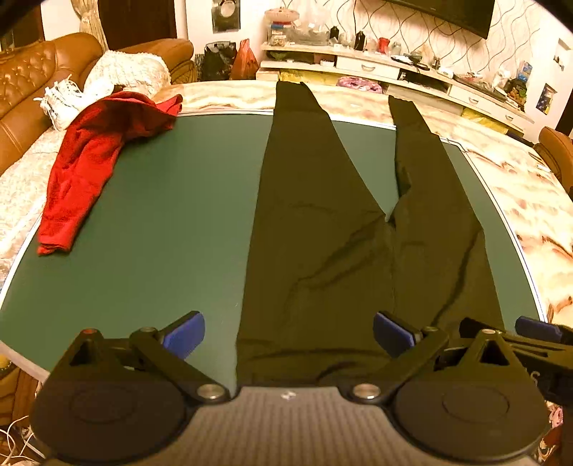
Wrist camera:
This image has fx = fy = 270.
- the green mat seen at column 161, row 233 camera distance (millimeters): 321
- the spot at column 424, row 288 camera depth (millimeters): 275
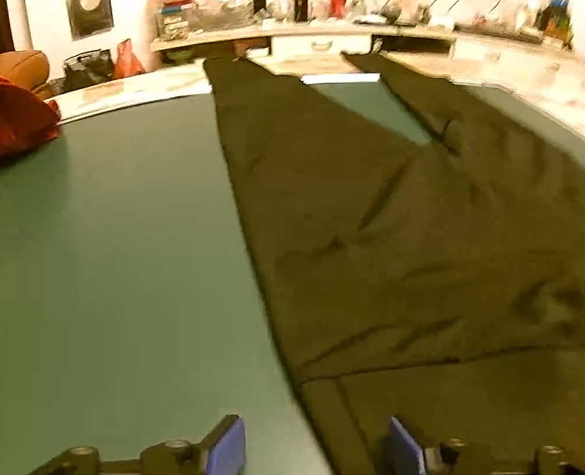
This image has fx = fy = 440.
- the green table mat seen at column 78, row 293 camera distance (millimeters): 254
- the spot at column 203, row 257 camera depth (millimeters): 274
